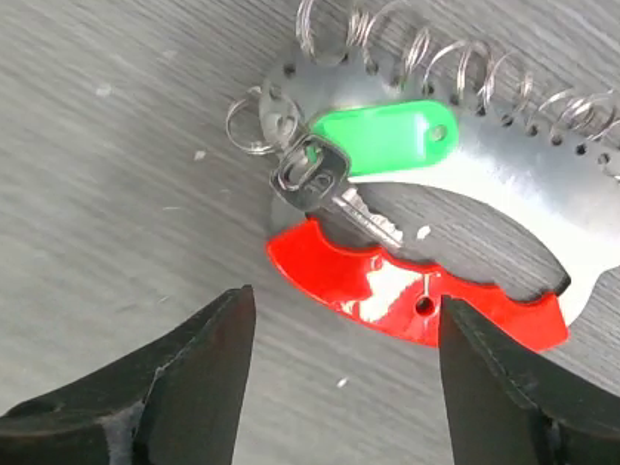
How far is it from point (342, 393) over to point (62, 21)? Measure in inches. Roughly 6.0 inches in a straight line.
Is point (400, 245) more than 10 inches from where the picture was taken? True or false? false
Given point (62, 21) and point (342, 393), return the one closer to the camera. Closer: point (62, 21)
